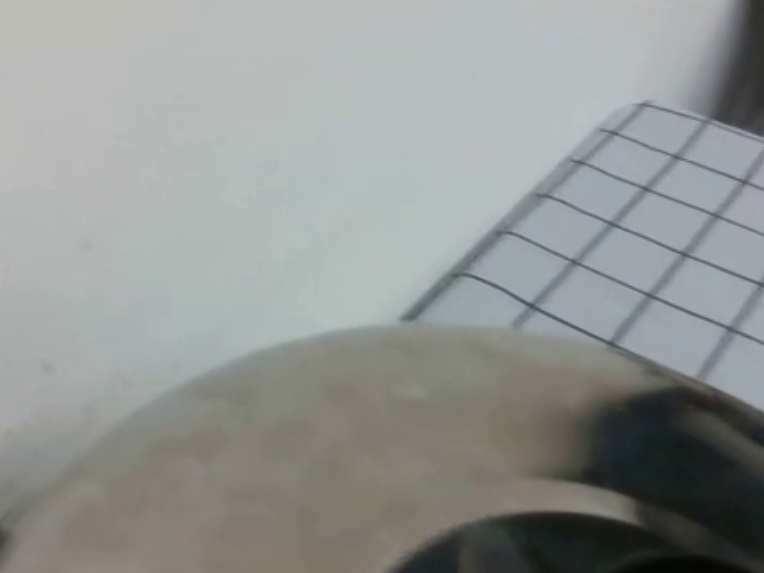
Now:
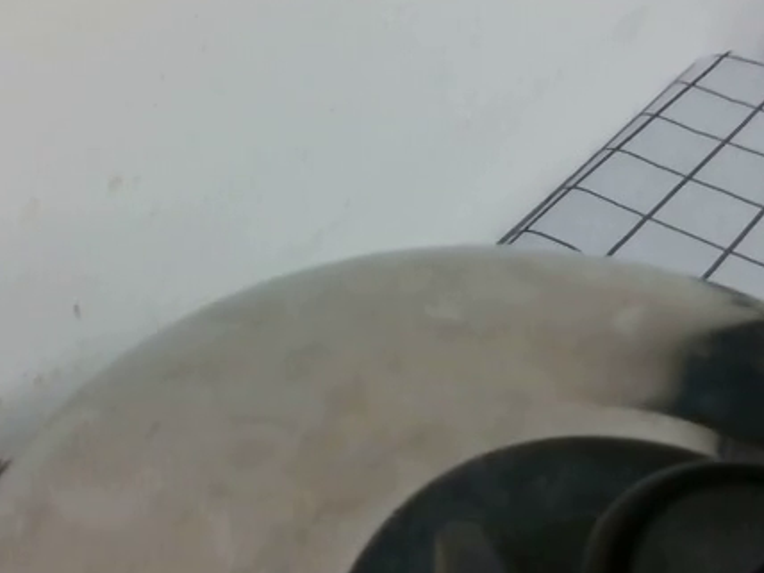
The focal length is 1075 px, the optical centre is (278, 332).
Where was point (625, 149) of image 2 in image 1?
[553, 195]
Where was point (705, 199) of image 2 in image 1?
[628, 244]
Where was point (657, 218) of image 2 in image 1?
[584, 263]
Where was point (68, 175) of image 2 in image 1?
[43, 240]
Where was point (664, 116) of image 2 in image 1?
[589, 164]
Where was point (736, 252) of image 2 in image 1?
[657, 297]
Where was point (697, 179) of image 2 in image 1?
[620, 225]
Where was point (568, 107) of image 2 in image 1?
[501, 158]
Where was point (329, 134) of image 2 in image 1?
[283, 192]
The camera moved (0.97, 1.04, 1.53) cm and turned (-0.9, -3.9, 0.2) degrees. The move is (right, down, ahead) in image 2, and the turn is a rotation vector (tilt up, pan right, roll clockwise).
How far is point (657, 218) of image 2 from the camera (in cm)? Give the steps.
Same point in image 1: (584, 263)
Lens distortion: small
Without the rotation = (584, 263) rotated by (0.9, 3.9, -0.2) degrees = (665, 243)
Shift in y = 243 − 218 = 25 px
Pixels from centre = 243 − 332 = -89 px
Depth = (focal length × move down − pixels from centre × move ahead) ÷ shift = (1075 × 1.04 − (-89) × 1.53) ÷ 25 = (1118 − (-136.17)) ÷ 25 = 1254.17 ÷ 25 = 50.2 cm
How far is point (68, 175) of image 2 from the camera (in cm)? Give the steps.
Same point in image 1: (43, 240)
Lens distortion: small
Without the rotation = (43, 240) rotated by (0.9, 3.9, -0.2) degrees = (118, 225)
Shift in x = 118 − 68 = 50 px
Pixels from centre = 118 − 278 = -160 px
Depth = (focal length × move right − pixels from centre × move ahead) ÷ shift = (1075 × 0.97 − (-160) × 1.53) ÷ 50 = (1042.75 − (-244.8)) ÷ 50 = 1287.55 ÷ 50 = 25.8 cm
